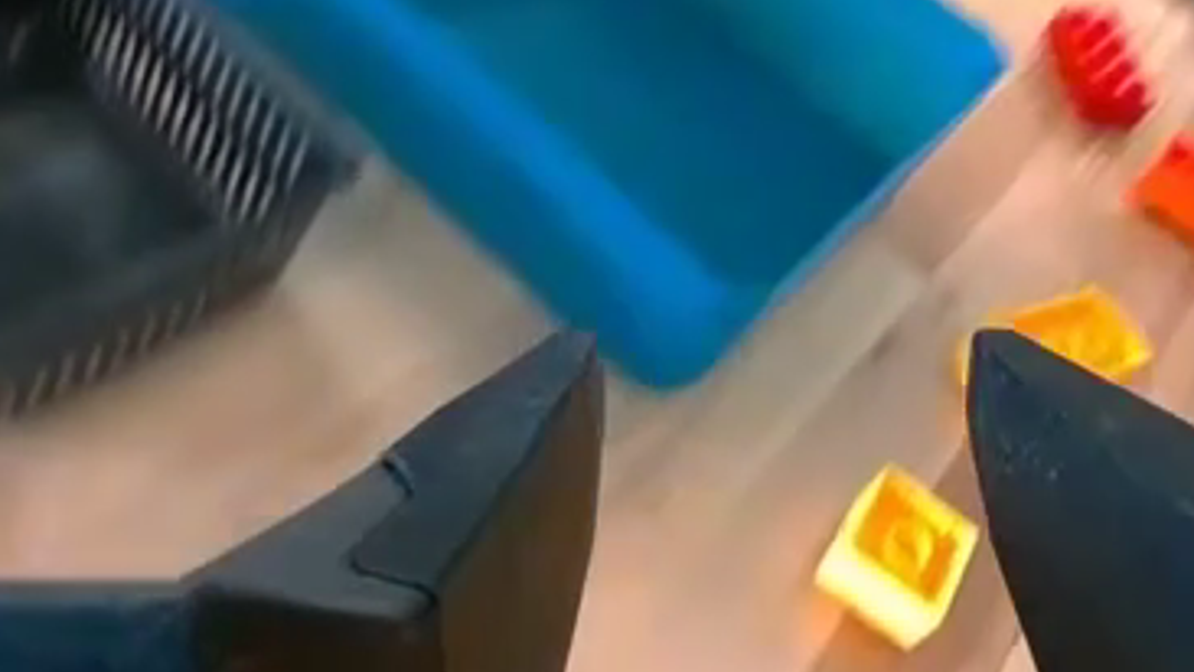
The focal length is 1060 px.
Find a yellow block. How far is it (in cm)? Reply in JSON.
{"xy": [898, 559], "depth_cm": 28.9}
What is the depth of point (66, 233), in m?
0.291
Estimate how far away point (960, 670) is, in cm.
29.9
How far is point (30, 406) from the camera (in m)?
0.254
